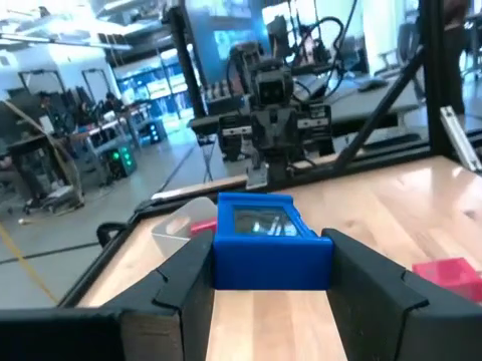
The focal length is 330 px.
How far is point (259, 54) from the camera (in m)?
0.762
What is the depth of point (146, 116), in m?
5.336
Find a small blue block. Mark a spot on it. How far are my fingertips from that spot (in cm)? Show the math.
Where the fingertips would meet: pixel (267, 240), depth ≈ 11.0 cm
Small blue block: pixel (271, 241), depth ≈ 9.5 cm
Ahead = object depth - fingertip depth = 9.5 - 11.0 = -1.5 cm
Right of the fingertips ≈ 0.0 cm
Down from the fingertips ≈ -0.2 cm
Straight-line distance = √(ahead² + right² + down²) = √((-1.5)² + 0.0² + (-0.2)²) = 1.5 cm
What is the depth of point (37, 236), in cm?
357.7
